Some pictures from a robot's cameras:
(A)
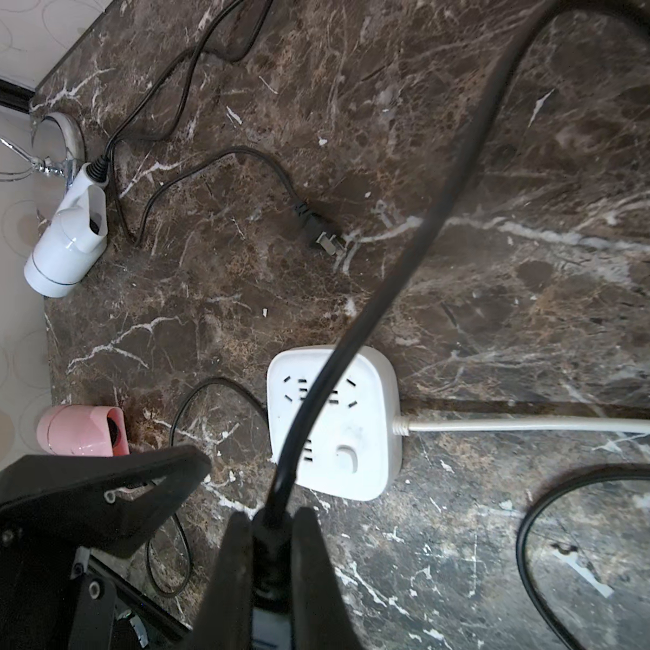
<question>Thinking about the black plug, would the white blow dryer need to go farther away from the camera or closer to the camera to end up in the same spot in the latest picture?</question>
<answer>closer</answer>
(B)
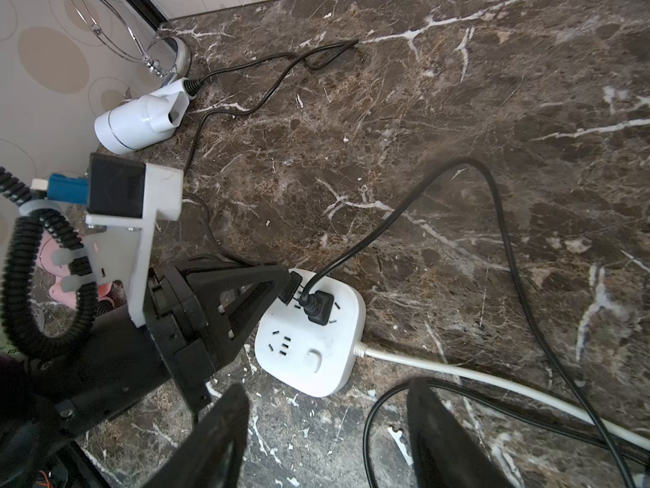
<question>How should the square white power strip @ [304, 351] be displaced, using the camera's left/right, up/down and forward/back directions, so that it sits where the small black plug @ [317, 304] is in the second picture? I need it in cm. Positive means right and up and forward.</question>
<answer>1.2, 4.1, -0.4</answer>
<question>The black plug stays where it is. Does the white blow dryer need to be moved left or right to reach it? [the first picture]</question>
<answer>right</answer>
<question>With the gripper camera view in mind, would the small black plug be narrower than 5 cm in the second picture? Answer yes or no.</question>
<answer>Yes</answer>
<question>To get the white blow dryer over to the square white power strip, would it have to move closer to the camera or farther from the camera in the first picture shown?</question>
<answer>closer</answer>
